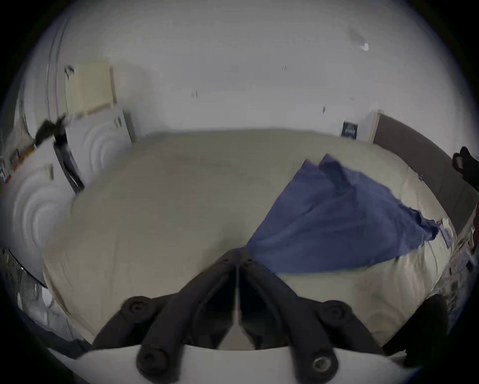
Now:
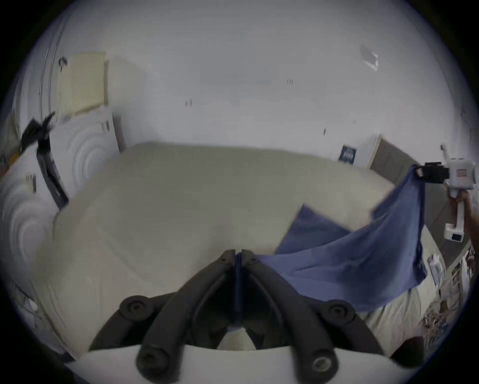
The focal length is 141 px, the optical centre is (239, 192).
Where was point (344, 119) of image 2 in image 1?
[341, 96]
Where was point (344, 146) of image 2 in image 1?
[345, 123]
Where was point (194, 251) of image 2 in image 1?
[212, 197]
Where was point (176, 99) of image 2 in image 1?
[182, 91]
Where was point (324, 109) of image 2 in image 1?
[321, 88]
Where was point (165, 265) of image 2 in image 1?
[185, 211]
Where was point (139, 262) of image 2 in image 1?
[159, 213]
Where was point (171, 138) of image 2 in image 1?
[179, 127]
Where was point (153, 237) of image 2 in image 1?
[173, 193]
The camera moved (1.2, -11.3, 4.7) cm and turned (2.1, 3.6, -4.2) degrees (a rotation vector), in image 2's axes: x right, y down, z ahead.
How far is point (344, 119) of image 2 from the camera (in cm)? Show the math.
Match in image 1: (341, 96)
Lens distortion: too large to triangulate
Depth by eye: about 78.9 cm
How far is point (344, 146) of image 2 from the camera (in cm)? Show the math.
Match in image 1: (345, 123)
Lens distortion: too large to triangulate
Depth by eye: about 92.0 cm
